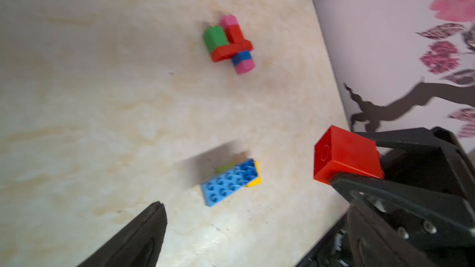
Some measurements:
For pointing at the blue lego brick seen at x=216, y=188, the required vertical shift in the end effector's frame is down.
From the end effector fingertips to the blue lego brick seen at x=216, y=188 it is 20.7 cm.
